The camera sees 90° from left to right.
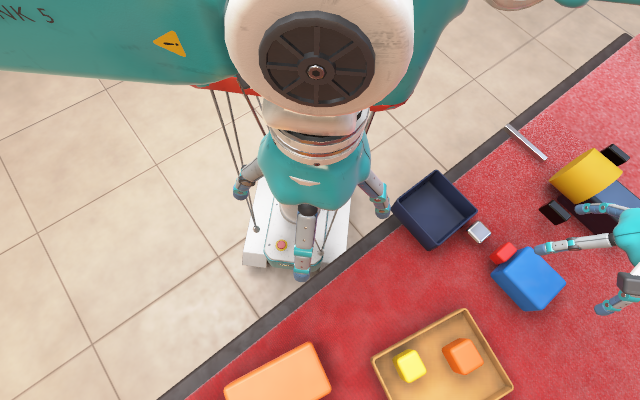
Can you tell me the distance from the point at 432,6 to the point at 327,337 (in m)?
0.57

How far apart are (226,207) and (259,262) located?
36.3cm

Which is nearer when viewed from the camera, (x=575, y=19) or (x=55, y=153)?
(x=55, y=153)

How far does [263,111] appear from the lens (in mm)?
156

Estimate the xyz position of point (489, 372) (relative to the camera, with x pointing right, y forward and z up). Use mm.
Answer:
(330, 621, -336)

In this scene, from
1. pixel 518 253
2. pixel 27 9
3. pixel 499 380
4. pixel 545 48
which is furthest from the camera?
pixel 545 48

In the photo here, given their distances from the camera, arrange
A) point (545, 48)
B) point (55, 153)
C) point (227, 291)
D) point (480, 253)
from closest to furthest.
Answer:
point (480, 253) → point (227, 291) → point (55, 153) → point (545, 48)

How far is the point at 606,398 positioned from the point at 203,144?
1.73m

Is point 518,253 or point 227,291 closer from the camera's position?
point 518,253

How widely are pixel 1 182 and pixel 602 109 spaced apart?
8.037 ft

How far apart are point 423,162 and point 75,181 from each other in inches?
70.13

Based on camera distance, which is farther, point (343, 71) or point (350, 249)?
point (350, 249)

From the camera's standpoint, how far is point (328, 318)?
2.129 ft

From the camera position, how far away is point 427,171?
170.0 centimetres

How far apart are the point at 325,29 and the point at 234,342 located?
2.380ft

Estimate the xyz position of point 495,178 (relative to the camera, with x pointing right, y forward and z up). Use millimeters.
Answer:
(434, 789, 53)

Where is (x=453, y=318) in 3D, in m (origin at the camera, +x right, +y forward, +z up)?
(0.274, 0.656, -0.244)

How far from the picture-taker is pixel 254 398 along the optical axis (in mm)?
539

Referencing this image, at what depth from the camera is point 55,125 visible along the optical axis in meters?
1.70

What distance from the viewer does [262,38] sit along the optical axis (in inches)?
4.13

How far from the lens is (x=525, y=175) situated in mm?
797

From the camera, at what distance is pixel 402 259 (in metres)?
0.70

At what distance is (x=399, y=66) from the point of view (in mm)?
112
